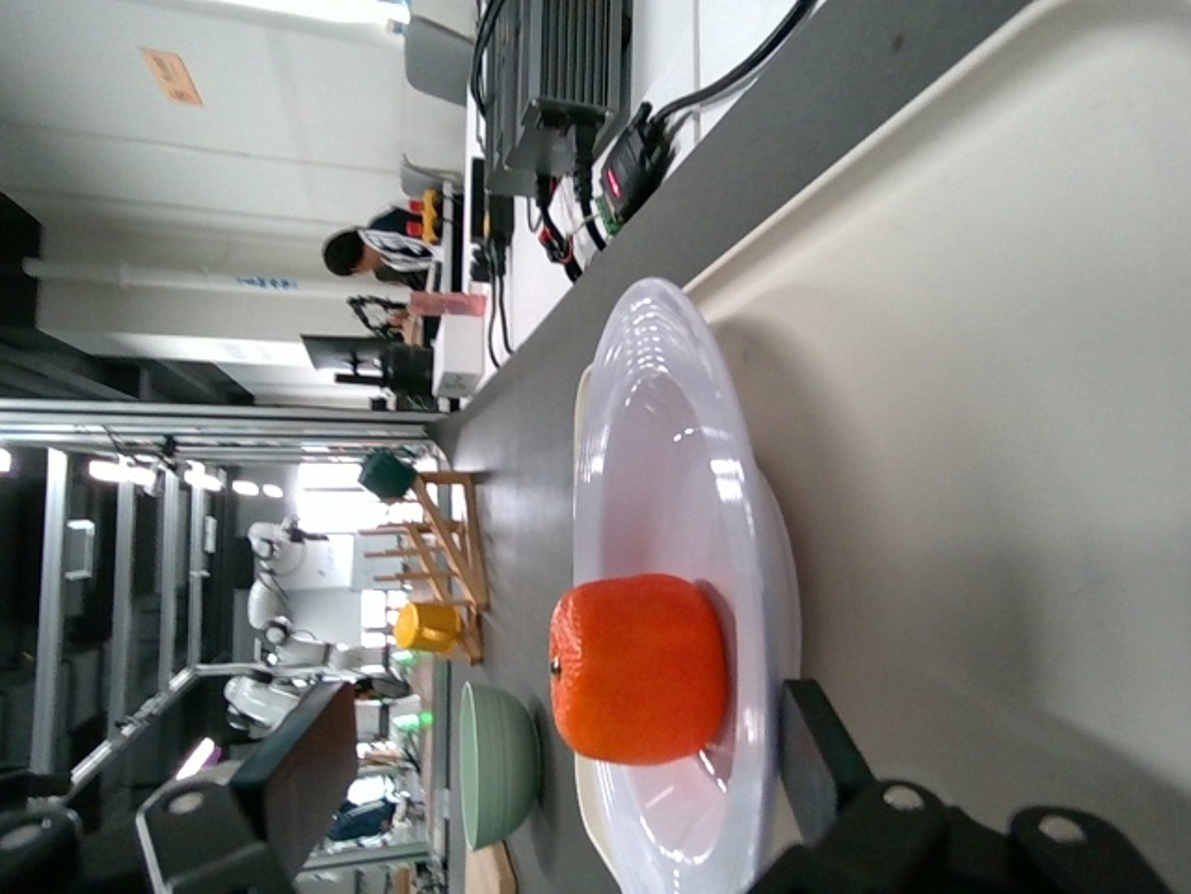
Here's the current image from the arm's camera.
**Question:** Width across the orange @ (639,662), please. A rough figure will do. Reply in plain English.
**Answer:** The estimated width of the orange @ (639,662) is 6 centimetres.

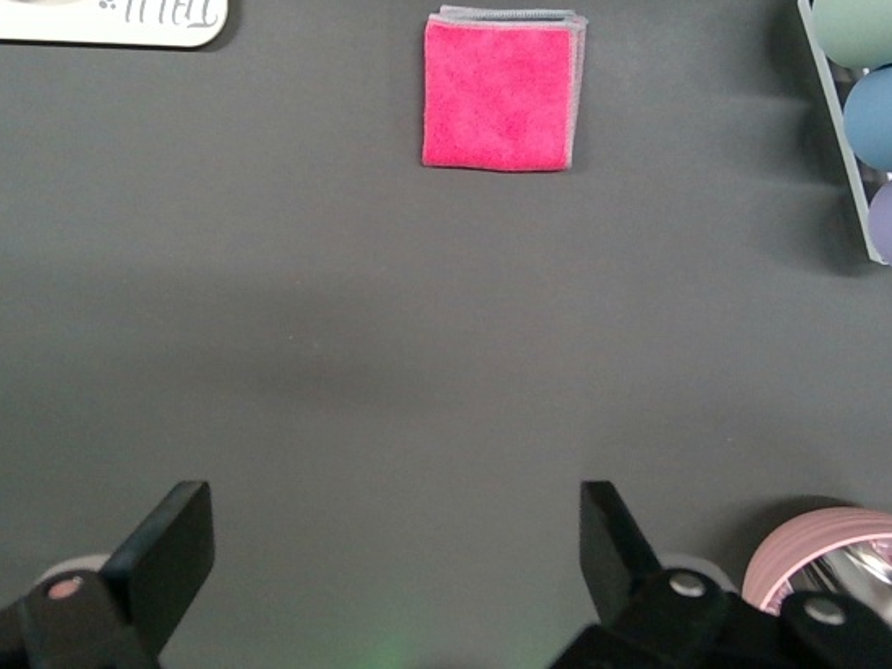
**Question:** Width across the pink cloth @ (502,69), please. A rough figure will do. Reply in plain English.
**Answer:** The estimated width of the pink cloth @ (502,69) is 12 centimetres.

